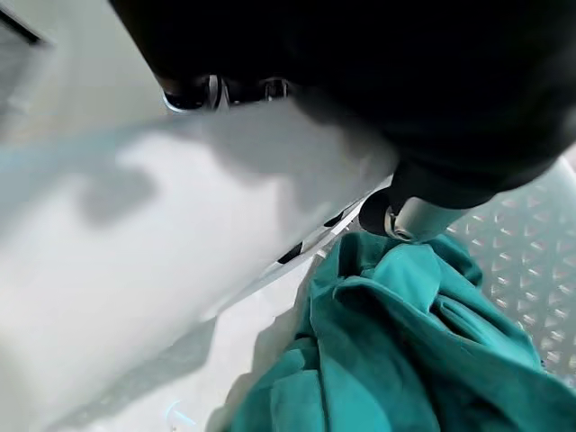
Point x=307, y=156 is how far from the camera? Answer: It's roughly 67 mm from the lens.
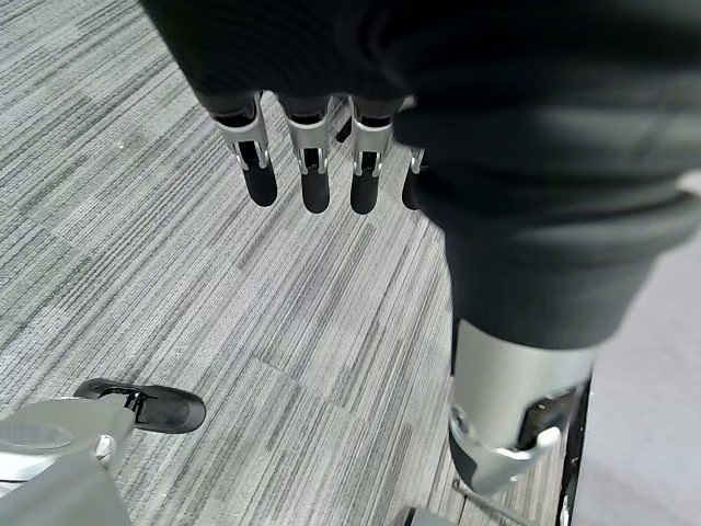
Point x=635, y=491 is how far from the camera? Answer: It's roughly 856 mm from the lens.
